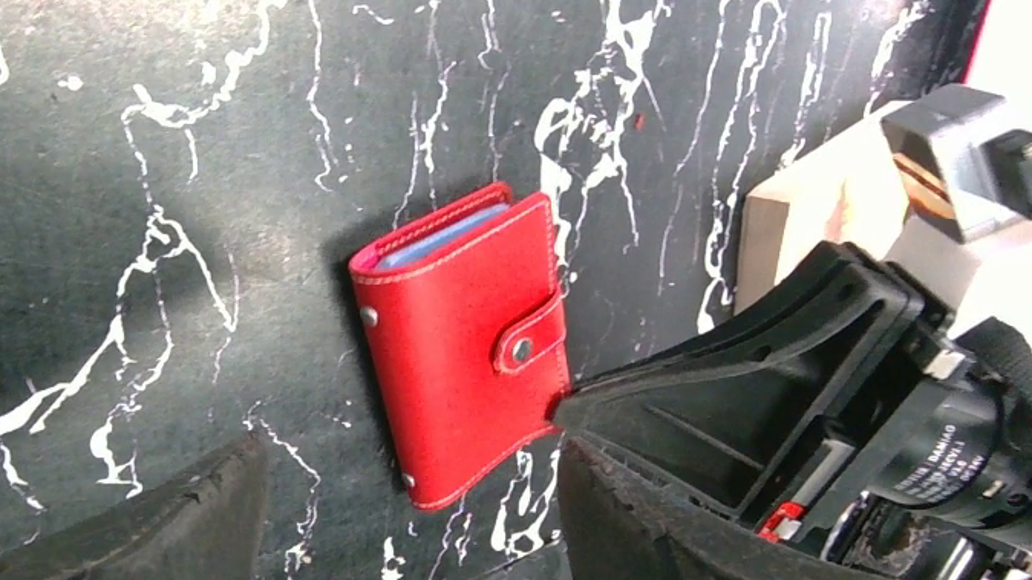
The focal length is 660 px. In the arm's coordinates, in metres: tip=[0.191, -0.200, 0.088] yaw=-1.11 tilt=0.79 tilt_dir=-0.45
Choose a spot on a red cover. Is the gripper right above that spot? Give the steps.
Red cover: at (461, 311)
Where the gripper would land: (262, 340)
Error right in the image ~ 0.060 m
Error up in the image ~ 0.002 m
Image right, in the arm's axes = (cos(yaw), sin(yaw)) = (cos(-1.11), sin(-1.11)) = (0.445, -0.896)
Image up, in the arm's axes = (-sin(yaw), cos(yaw)) = (0.896, 0.445)
Move = error right * image right + error up * image up = 0.060 * (0.445, -0.896) + 0.002 * (0.896, 0.445) = (0.028, -0.053) m
Target = tip + move = (0.191, -0.200) + (0.028, -0.053) = (0.219, -0.253) m
Distance to move = sqrt(0.028**2 + (-0.053)**2) = 0.060 m
Lined up (within 0.02 m)? 0.060 >= 0.02, so no
